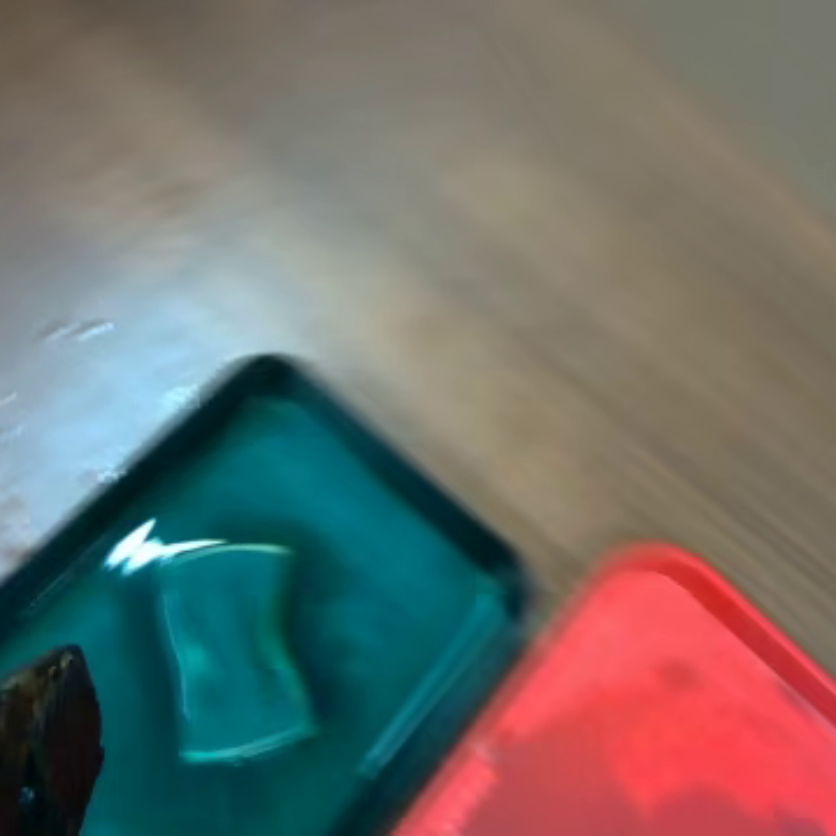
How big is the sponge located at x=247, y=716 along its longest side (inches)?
3.8 in
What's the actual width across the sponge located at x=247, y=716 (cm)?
5.3 cm
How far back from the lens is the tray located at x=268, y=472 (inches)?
15.2 in
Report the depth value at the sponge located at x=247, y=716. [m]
0.347 m
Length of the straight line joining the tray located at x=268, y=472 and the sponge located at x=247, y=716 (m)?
0.117 m
